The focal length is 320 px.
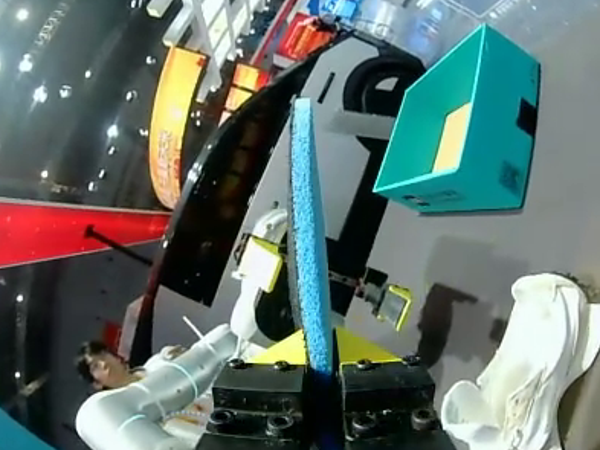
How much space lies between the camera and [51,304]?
529.2 centimetres

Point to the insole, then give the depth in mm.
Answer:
(304, 211), 103 mm

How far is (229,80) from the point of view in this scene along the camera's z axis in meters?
6.471

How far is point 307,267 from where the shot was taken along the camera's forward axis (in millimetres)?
101

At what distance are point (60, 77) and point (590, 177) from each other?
6.213 metres

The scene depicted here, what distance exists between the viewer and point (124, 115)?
5.858m

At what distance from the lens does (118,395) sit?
437mm

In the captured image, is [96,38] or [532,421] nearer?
[532,421]

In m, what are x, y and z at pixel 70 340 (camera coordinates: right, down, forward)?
(-5.241, 2.662, 5.683)

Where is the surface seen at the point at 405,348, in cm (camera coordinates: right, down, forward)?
(21.6, 26.1, 61.8)

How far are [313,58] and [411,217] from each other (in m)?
2.388

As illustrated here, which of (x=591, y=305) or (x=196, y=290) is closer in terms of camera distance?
(x=591, y=305)

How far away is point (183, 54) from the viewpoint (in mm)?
6045

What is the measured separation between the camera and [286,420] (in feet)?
0.236

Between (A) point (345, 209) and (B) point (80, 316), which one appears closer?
(A) point (345, 209)

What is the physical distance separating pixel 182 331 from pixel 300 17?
6.709m

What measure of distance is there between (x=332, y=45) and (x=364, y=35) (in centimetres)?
37.6

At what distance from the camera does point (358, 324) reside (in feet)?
3.020

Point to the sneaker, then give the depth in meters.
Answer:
[530,380], 0.201 meters
